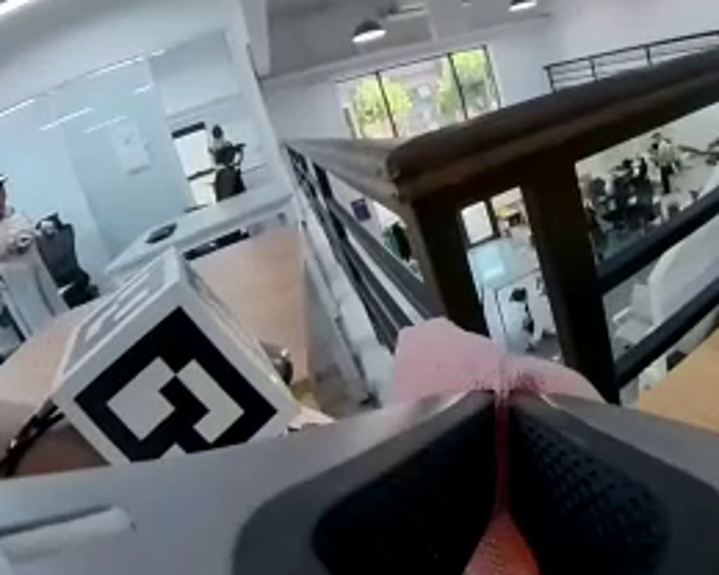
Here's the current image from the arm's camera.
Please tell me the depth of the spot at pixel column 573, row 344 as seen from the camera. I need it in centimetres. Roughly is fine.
50 cm.

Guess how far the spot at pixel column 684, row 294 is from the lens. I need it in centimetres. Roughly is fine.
I'd estimate 261 cm.

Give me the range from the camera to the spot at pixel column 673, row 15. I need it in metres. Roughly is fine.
The spot at pixel column 673, row 15 sits about 4.26 m away.

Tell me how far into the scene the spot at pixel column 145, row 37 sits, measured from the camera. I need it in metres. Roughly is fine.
Somewhere near 4.15 m.

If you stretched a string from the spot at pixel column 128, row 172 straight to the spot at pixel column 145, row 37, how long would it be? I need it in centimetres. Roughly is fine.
Looks like 147 cm.

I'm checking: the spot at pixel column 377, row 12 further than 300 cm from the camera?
Yes

